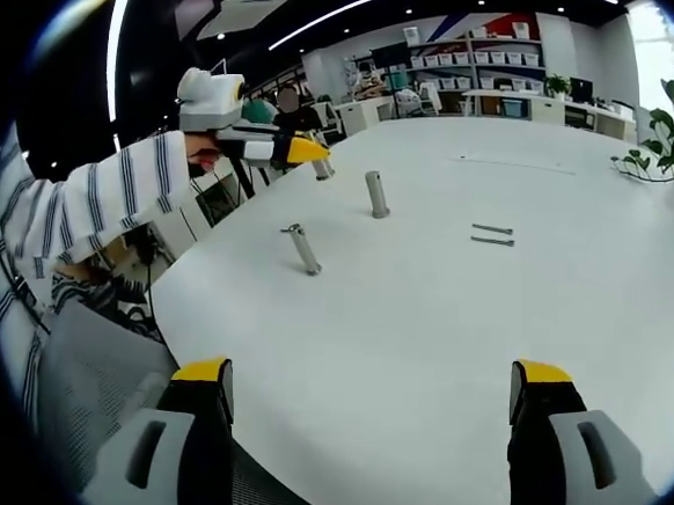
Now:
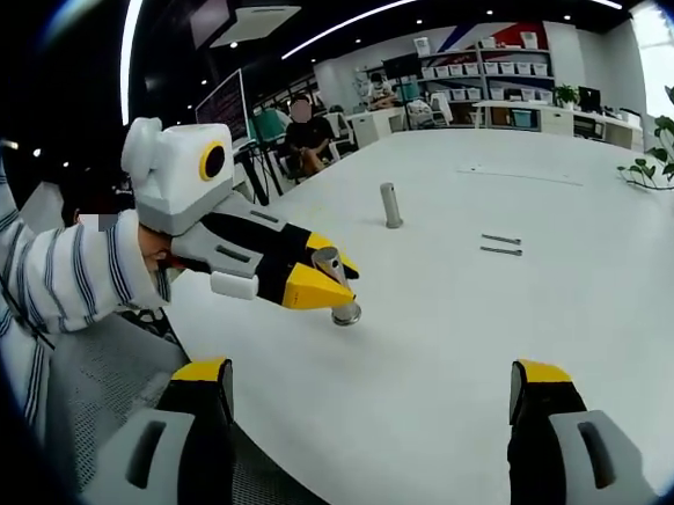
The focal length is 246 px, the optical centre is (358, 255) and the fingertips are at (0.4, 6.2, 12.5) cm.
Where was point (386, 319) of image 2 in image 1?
[374, 312]
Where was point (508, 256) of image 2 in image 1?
[500, 247]
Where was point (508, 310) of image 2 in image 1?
[501, 304]
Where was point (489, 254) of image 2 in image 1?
[479, 244]
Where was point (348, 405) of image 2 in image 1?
[339, 403]
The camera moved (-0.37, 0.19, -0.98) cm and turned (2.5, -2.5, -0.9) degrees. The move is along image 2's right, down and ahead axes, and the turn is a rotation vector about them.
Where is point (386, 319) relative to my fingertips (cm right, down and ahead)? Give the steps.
Same point in image 1: (374, 312)
Lens distortion: small
Corrected for the turn = (374, 312) rotated by (-2.5, 2.5, 0.9) degrees = (384, 324)
Disparity in y = 324 - 319 = 5 px, too small to triangulate
Estimated depth: about 22.6 cm
Right of the camera = (x - centre x) * depth / focal length = (386 - 358) * 22.6 / 246 = 2.6 cm
Down from the camera = (y - centre y) * depth / focal length = (319 - 255) * 22.6 / 246 = 5.9 cm
From the fingertips = (right, down, depth) - fingertips = (2.6, 5.9, 22.6) - (0.4, 6.2, 12.5) = (2.2, -0.3, 10.1) cm
Is that point where the fingertips would close? no
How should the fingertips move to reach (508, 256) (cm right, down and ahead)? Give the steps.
Same point in image 1: (500, 247)
Lens distortion: too large to triangulate
Estimated depth: about 24.4 cm
Right of the camera: about 17.2 cm
Down from the camera: about 0.1 cm
From the fingertips = (right, down, depth) - fingertips = (17.2, 0.1, 24.4) - (0.4, 6.2, 12.5) = (16.8, -6.1, 11.9) cm
Is that point where the fingertips would close? no
